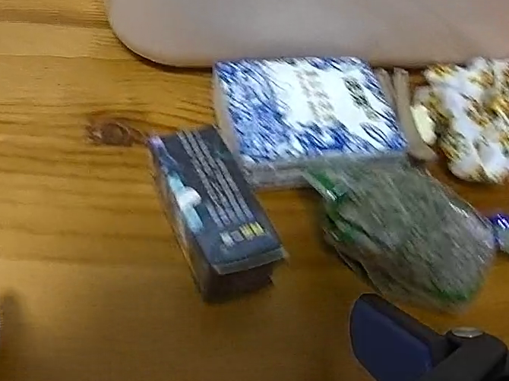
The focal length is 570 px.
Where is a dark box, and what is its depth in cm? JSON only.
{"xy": [223, 230], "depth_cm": 15.8}
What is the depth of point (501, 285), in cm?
18.0
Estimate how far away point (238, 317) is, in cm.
16.8
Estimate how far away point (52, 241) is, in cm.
18.0
